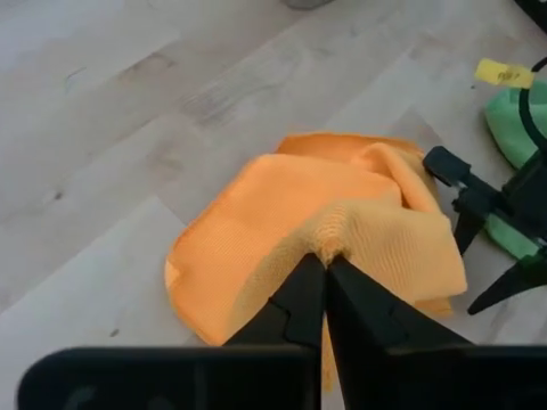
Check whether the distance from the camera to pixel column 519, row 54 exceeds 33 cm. yes
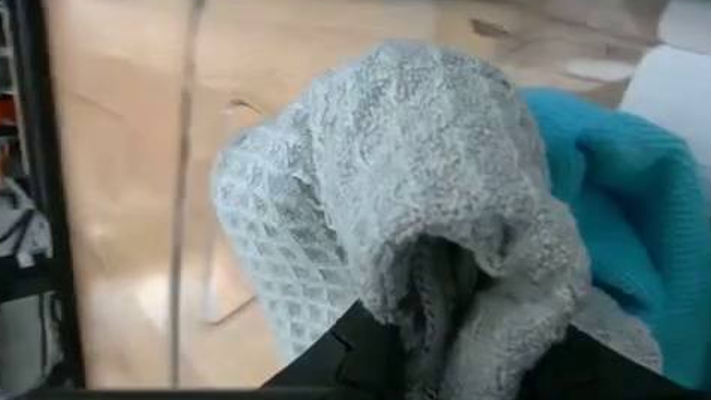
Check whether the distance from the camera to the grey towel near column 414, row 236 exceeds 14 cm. no
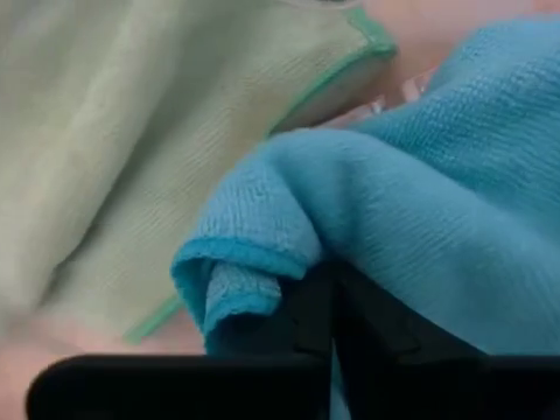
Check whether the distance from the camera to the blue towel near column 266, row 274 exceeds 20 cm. no
